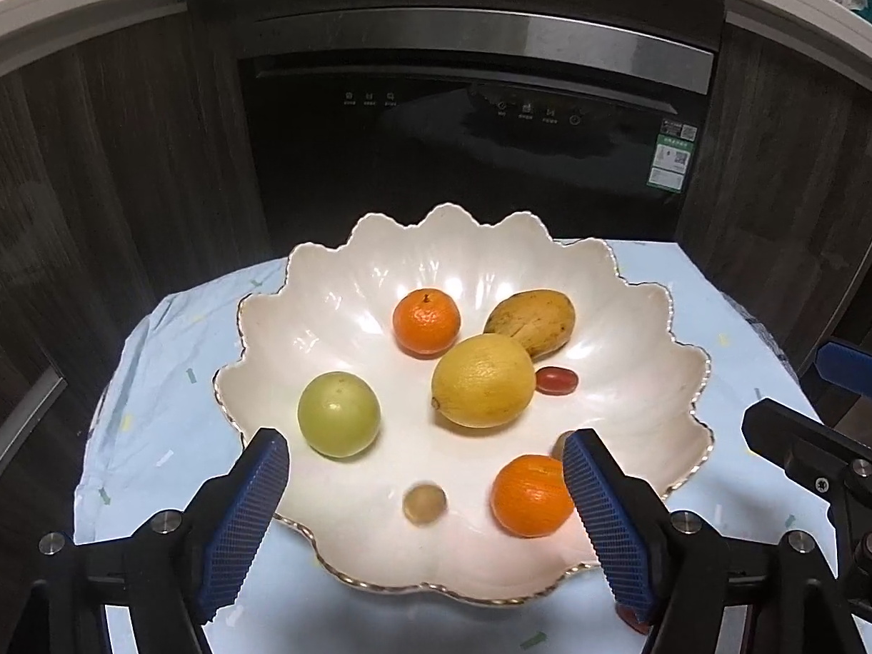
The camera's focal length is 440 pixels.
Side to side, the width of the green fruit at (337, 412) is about 0.046 m.
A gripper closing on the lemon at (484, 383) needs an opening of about 0.059 m.
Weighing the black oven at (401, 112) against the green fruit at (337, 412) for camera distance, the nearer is the green fruit.
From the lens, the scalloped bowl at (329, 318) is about 0.303 m away.
